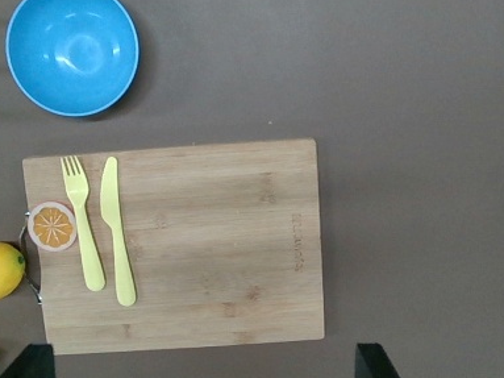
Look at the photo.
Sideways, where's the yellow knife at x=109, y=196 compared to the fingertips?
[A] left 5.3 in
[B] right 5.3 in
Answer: A
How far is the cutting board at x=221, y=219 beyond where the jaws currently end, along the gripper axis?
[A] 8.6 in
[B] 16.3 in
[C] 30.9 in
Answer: B
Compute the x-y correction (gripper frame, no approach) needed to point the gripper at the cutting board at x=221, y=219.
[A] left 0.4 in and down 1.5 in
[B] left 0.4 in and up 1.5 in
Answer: A
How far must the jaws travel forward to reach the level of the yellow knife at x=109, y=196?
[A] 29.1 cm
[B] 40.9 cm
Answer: B
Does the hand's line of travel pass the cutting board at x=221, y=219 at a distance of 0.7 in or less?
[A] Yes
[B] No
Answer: B
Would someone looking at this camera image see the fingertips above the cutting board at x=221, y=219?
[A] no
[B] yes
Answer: A
